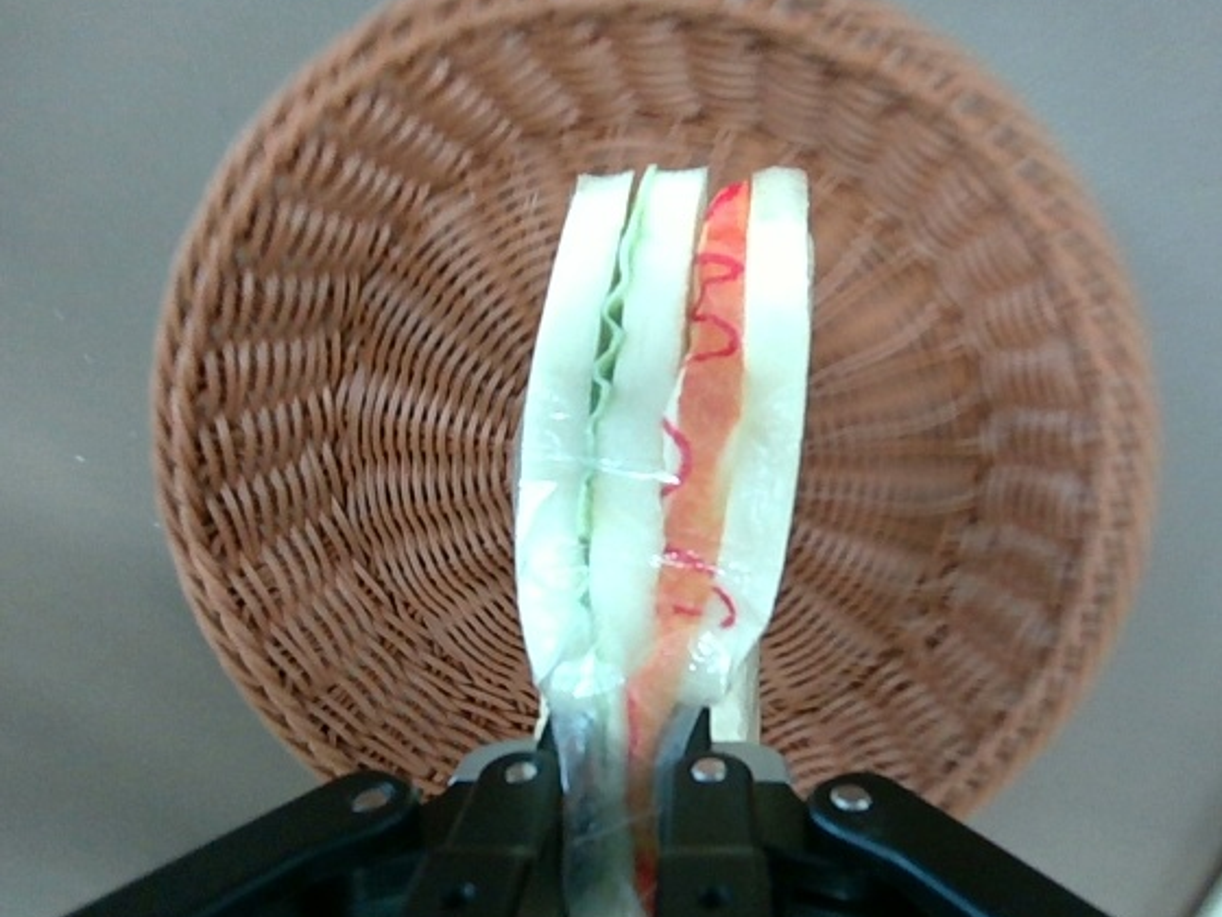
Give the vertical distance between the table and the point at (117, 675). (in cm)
Its height is 0.0 cm.

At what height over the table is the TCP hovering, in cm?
I'd estimate 14.3 cm.

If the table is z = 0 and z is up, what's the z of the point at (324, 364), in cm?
Its height is 1.6 cm.

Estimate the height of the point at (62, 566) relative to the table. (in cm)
Its height is 0.0 cm.

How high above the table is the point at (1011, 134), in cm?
It's 5.8 cm up.

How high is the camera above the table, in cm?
The camera is at 28.9 cm.

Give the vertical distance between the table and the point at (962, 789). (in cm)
It's 5.5 cm up.

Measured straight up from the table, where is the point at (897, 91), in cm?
Its height is 5.4 cm.

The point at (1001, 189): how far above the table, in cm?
Its height is 5.2 cm.

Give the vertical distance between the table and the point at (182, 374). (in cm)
Its height is 5.6 cm.

